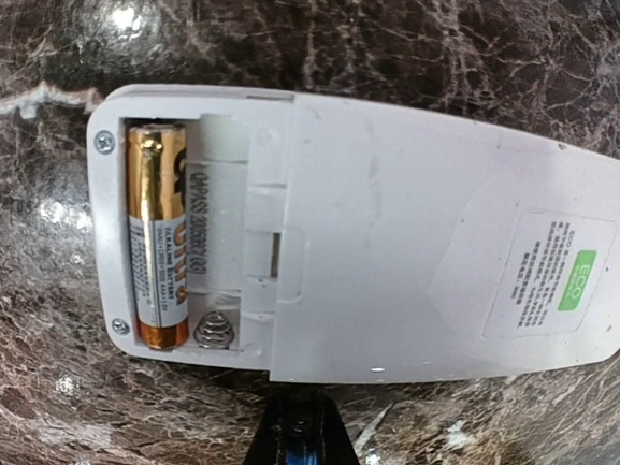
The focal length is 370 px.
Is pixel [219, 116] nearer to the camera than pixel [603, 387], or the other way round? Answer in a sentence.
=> That's pixel [219, 116].
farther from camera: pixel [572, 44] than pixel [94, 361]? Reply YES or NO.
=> NO
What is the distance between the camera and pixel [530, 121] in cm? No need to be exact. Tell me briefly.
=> Looks like 7 centimetres.
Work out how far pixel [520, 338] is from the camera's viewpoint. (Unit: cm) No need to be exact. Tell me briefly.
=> 7 centimetres, roughly.
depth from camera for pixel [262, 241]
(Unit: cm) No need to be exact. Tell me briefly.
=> Roughly 6 centimetres.
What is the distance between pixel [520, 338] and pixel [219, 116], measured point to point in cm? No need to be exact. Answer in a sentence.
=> I'd say 8 centimetres.
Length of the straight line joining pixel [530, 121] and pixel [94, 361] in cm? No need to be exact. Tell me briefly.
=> roughly 13 centimetres
